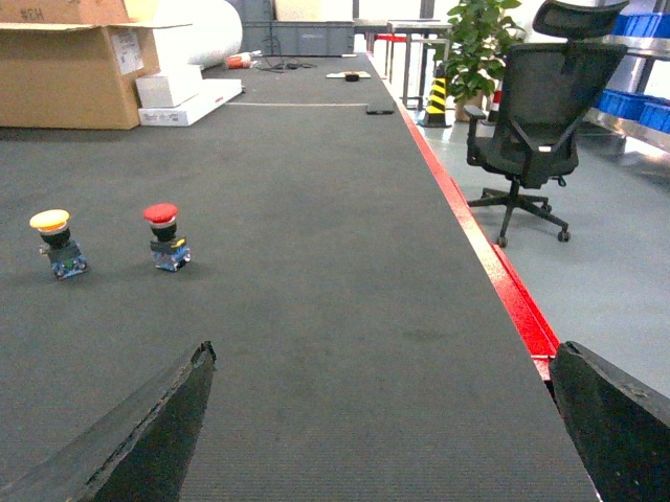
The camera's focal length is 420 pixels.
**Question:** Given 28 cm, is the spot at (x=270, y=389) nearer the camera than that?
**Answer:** No.

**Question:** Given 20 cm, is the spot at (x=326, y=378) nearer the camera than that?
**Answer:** No.

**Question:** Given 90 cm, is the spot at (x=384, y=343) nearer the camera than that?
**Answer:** Yes.

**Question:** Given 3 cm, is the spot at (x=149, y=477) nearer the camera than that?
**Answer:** No.

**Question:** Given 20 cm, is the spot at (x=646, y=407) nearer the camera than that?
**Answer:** Yes.

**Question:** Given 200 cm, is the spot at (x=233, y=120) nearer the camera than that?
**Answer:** Yes.

